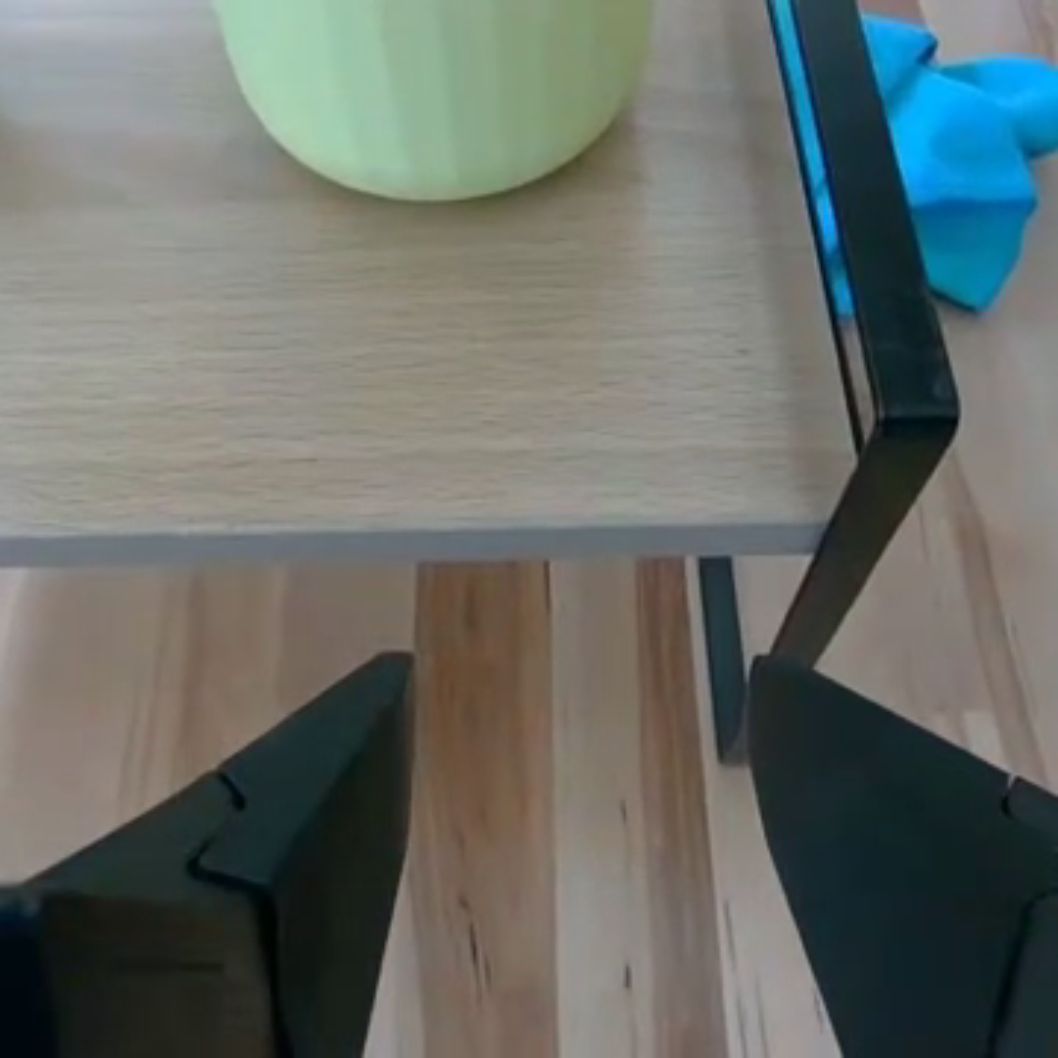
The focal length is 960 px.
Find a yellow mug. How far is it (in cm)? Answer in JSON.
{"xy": [430, 98], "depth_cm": 16.2}
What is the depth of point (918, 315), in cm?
12.9
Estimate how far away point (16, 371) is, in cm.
17.7
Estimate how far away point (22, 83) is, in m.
0.215
